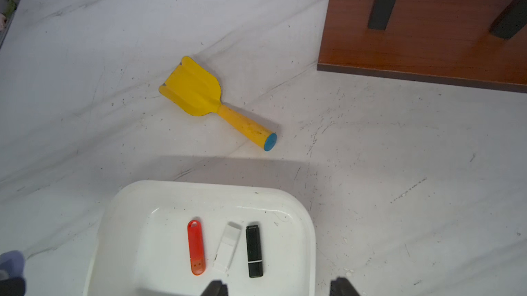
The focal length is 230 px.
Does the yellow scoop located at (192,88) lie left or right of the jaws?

left

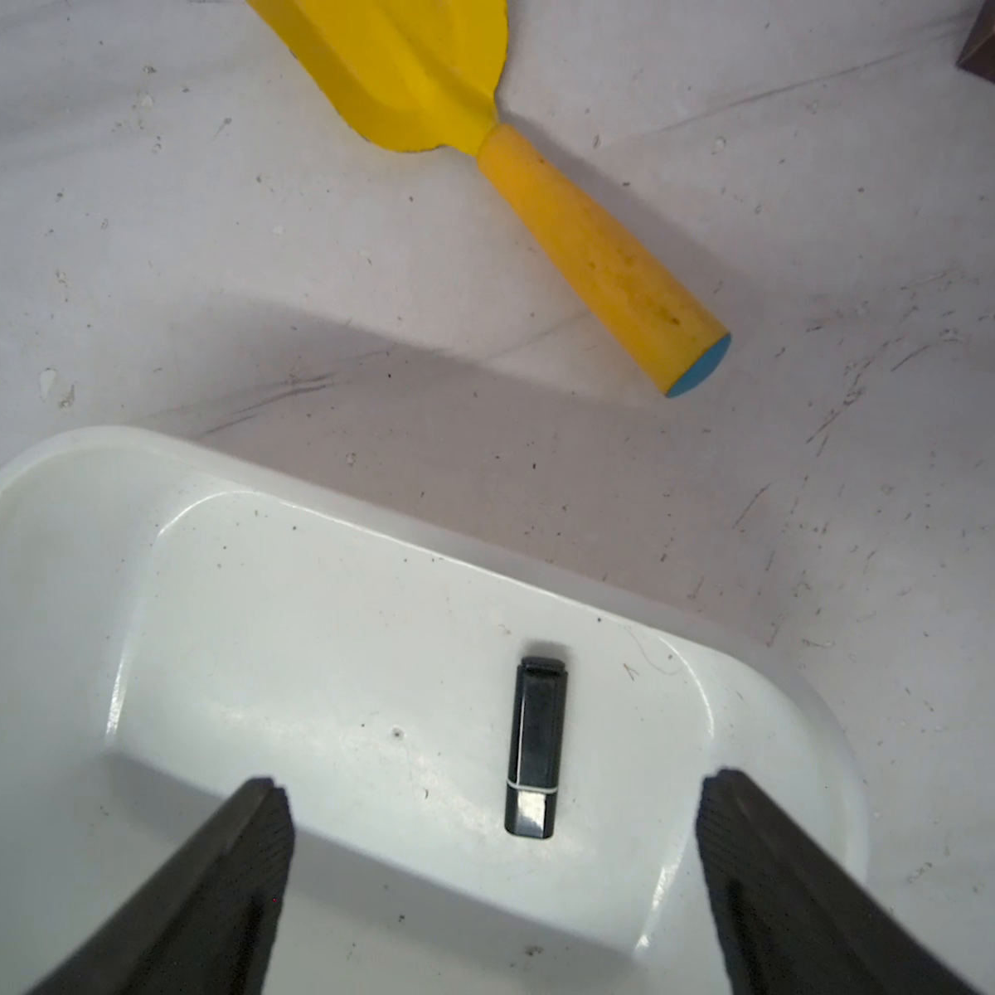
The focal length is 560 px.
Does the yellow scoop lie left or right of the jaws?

left

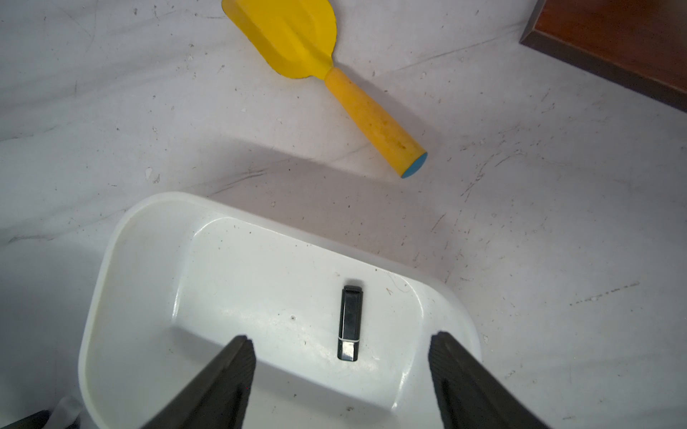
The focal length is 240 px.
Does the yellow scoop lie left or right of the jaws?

left

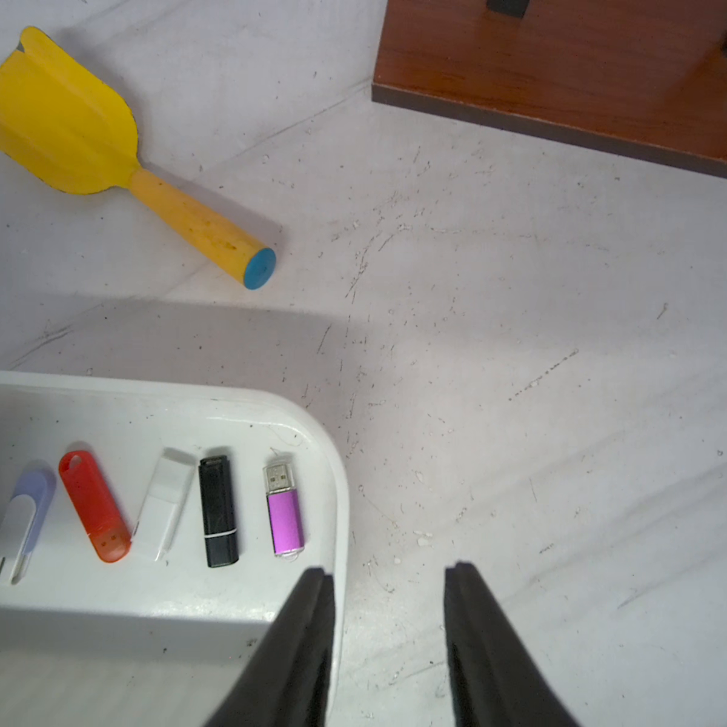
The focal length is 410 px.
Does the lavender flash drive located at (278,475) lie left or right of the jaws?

left

